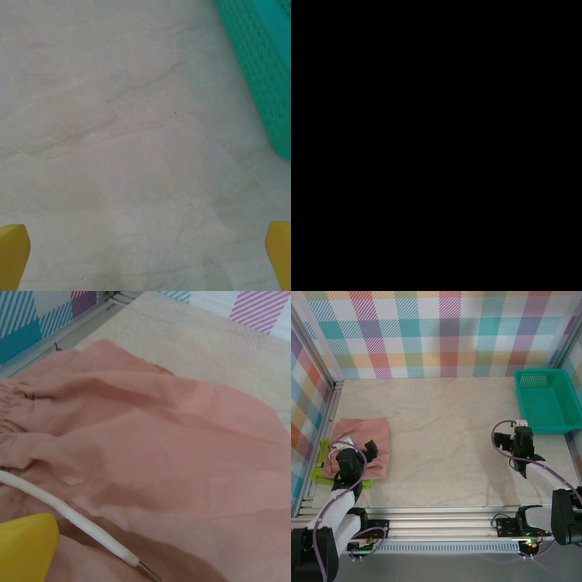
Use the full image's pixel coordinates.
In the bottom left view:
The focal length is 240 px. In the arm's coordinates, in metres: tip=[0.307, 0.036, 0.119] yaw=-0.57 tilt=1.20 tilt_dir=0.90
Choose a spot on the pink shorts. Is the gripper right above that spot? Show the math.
Pink shorts: pixel (184, 448)
Going straight down, the gripper lands at: (148, 571)
Offset right in the image ≈ 0.023 m
Offset up in the image ≈ 0.092 m
Image right, in the arm's axes = (cos(yaw), sin(yaw)) = (cos(-0.57), sin(-0.57)) = (0.842, -0.540)
Image up, in the arm's axes = (-sin(yaw), cos(yaw)) = (0.540, 0.842)
Move = offset right × image right + offset up × image up = 0.023 × (0.842, -0.540) + 0.092 × (0.540, 0.842) = (0.069, 0.065) m
Target = tip + move = (0.307, 0.036) + (0.069, 0.065) = (0.376, 0.101) m
Length of the move = √(0.069² + 0.065²) = 0.095 m
Lined up (within 0.02 m)? 0.095 ≥ 0.02, so no
